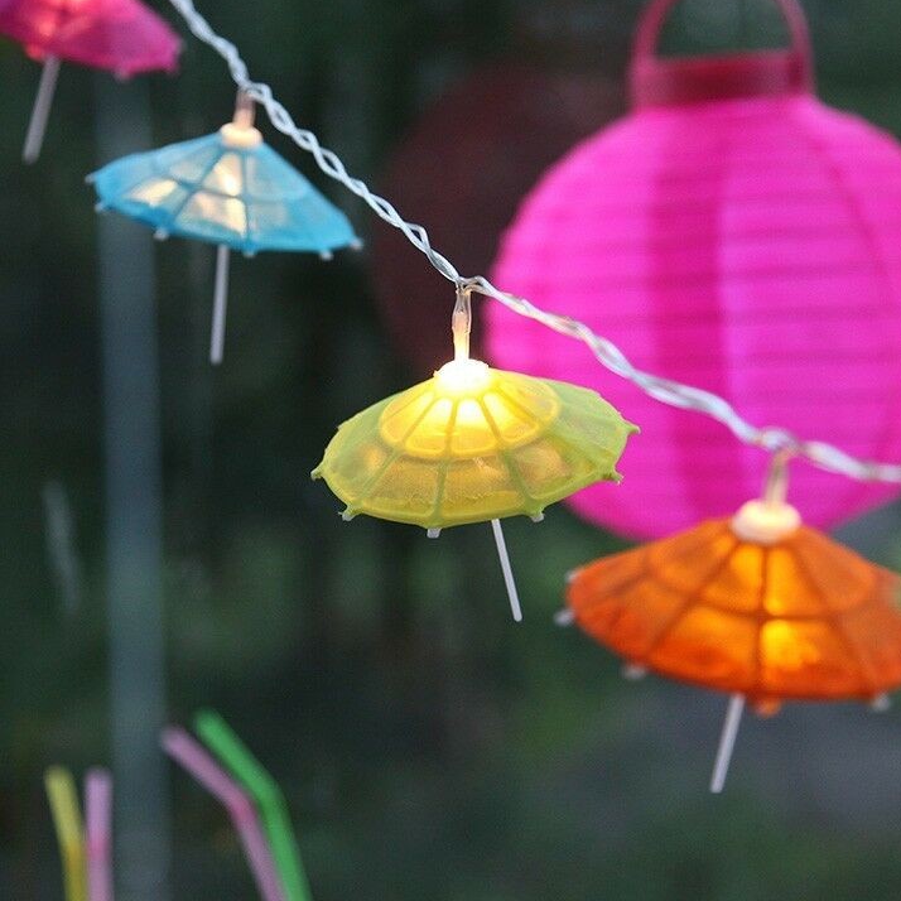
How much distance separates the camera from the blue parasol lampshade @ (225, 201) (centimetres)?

70.9

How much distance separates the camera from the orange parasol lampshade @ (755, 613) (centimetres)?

63.1

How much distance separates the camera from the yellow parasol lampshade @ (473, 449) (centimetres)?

59.0

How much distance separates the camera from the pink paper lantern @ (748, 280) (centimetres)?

84.6

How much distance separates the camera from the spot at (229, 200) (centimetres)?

71.0

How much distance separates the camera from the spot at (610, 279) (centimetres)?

87.2

